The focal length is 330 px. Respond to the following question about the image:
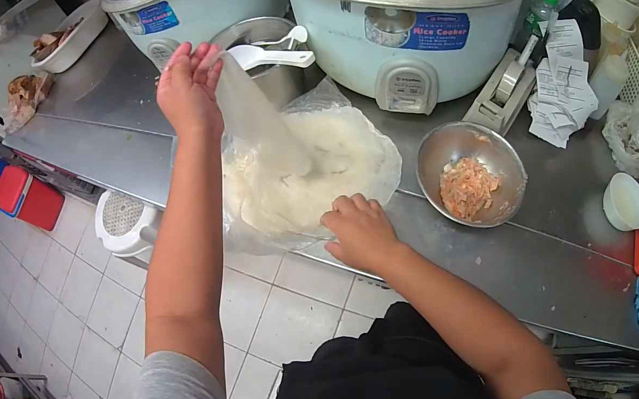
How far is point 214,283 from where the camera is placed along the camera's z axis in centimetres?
32.0

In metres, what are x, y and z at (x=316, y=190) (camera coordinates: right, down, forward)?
(-0.004, -0.015, 0.533)

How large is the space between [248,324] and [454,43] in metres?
1.212

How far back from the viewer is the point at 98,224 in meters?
1.046

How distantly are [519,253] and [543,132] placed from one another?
0.250 m

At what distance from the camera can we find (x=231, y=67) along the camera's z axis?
1.227 ft

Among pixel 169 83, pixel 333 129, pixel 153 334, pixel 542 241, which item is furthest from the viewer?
pixel 333 129

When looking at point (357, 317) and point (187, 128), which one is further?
point (357, 317)

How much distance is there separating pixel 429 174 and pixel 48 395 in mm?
2191

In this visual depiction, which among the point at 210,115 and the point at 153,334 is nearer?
the point at 153,334

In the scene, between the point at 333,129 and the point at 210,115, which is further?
the point at 333,129

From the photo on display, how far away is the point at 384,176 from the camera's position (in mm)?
506

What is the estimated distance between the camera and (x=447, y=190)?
49.1 centimetres

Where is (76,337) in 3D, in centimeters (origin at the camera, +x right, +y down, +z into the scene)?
(-132.5, 73.2, 133.3)

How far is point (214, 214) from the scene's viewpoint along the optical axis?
32.9cm

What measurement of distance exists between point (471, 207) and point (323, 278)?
901mm

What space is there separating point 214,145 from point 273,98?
284mm

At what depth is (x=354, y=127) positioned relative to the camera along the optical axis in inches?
22.71

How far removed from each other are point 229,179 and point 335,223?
0.229 m

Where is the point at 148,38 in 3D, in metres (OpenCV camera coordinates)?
(-0.361, -0.353, 0.582)

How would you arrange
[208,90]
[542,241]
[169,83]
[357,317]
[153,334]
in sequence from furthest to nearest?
[357,317], [542,241], [208,90], [169,83], [153,334]

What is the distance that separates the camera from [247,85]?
407mm

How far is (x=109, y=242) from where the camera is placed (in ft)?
3.283
